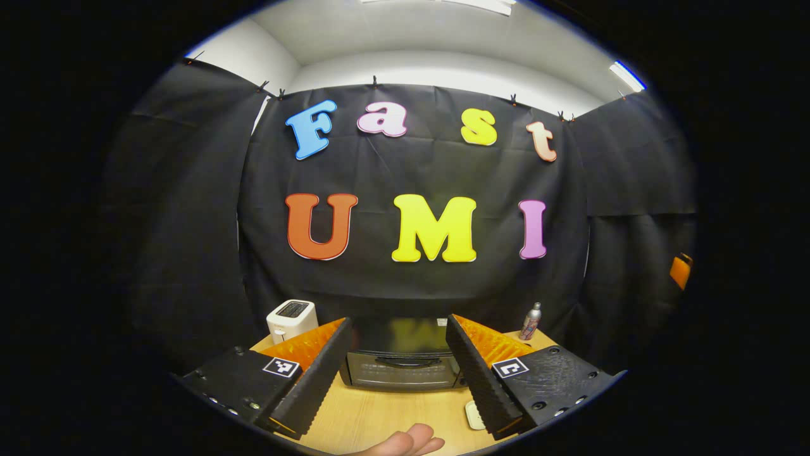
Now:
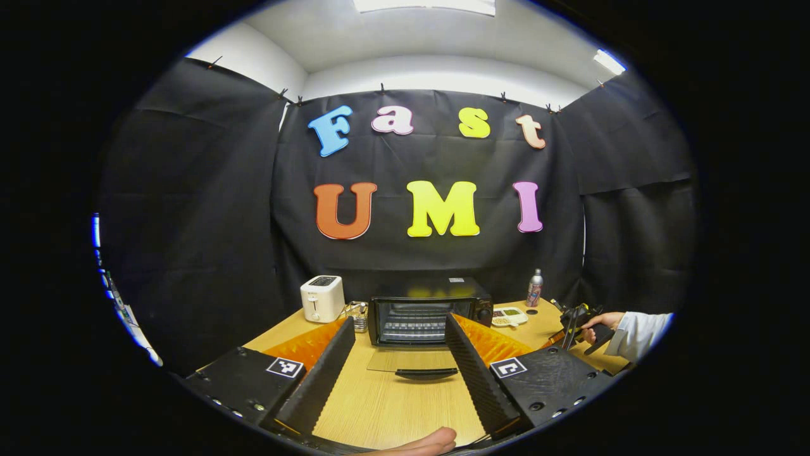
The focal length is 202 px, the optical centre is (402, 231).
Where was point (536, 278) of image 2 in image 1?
[535, 313]
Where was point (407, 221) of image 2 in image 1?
[392, 242]
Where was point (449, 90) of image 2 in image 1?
[452, 87]
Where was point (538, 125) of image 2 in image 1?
[549, 134]
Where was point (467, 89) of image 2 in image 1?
[473, 88]
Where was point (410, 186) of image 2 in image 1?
[398, 200]
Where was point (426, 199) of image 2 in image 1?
[416, 216]
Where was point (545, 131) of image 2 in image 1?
[556, 142]
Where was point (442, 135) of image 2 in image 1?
[440, 140]
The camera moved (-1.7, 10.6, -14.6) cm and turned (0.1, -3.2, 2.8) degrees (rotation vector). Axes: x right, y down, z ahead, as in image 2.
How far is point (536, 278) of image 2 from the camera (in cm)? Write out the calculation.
Match in image 1: (535, 313)
Lens distortion: too large to triangulate
Depth ≈ 74.0 cm
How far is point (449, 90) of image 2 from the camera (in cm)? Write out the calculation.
Match in image 1: (452, 87)
Lens distortion: too large to triangulate
Depth ≈ 93.9 cm
